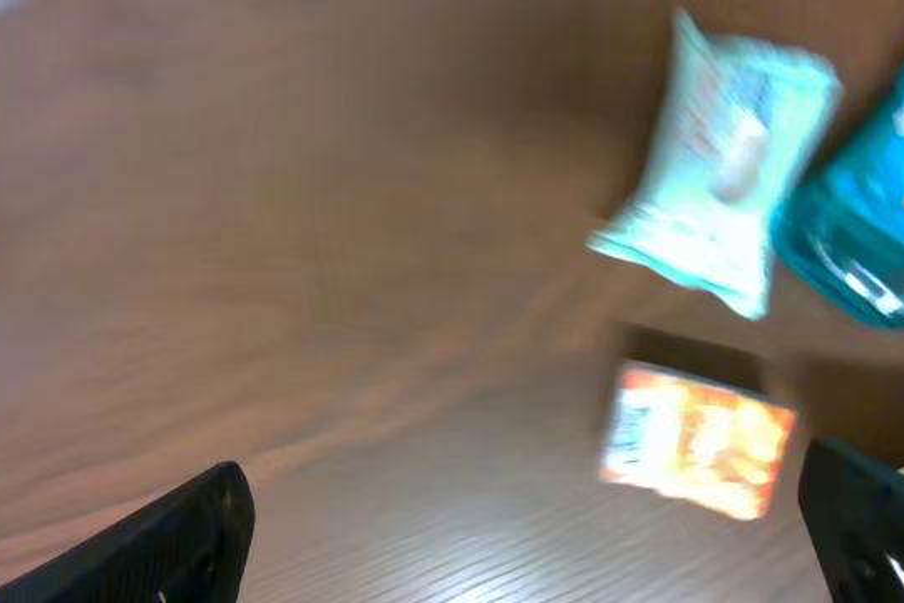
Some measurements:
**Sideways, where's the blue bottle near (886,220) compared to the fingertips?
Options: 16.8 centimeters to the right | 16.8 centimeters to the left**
16.8 centimeters to the right

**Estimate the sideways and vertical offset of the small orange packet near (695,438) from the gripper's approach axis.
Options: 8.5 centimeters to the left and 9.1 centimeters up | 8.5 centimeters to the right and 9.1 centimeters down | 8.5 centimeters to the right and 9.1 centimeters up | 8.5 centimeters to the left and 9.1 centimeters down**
8.5 centimeters to the right and 9.1 centimeters down

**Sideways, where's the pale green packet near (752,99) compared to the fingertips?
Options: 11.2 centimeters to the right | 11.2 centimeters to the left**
11.2 centimeters to the right

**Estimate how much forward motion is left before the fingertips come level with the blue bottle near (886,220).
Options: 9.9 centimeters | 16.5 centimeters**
16.5 centimeters

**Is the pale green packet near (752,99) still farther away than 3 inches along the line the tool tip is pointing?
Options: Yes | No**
Yes

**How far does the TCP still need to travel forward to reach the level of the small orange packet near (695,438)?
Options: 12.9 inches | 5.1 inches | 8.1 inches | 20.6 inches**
5.1 inches

